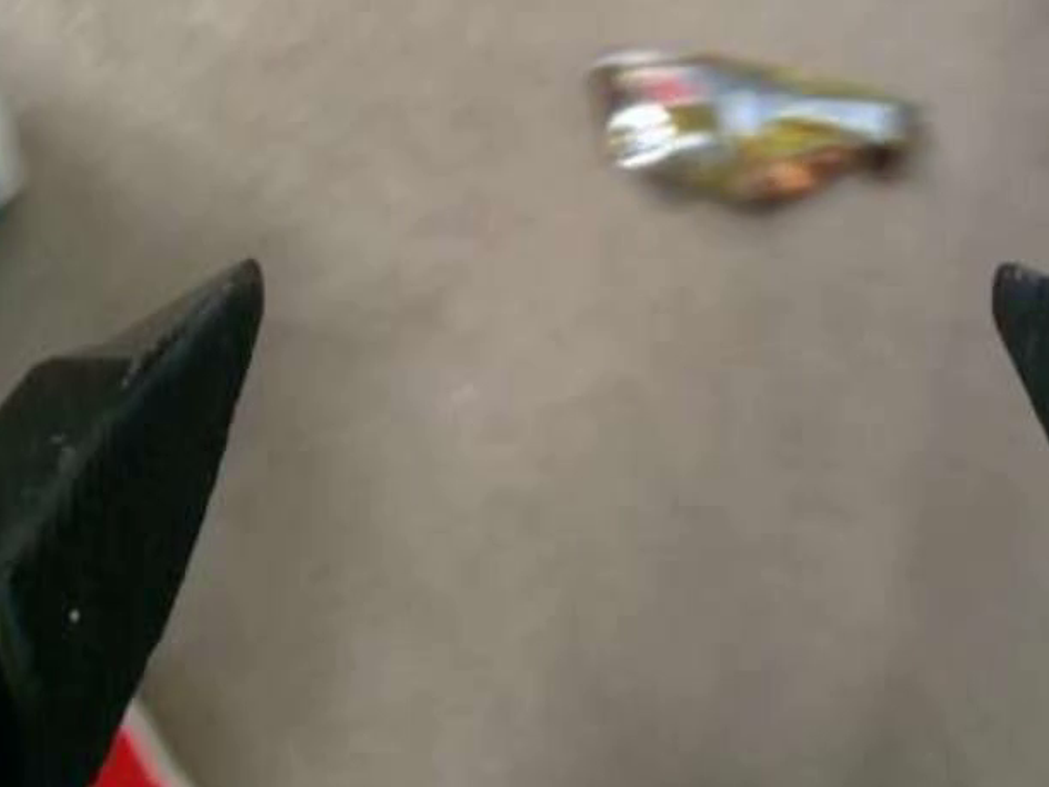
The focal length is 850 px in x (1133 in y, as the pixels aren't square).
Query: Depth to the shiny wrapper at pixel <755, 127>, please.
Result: About 524 mm.
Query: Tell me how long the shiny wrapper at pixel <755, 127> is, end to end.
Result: About 191 mm.
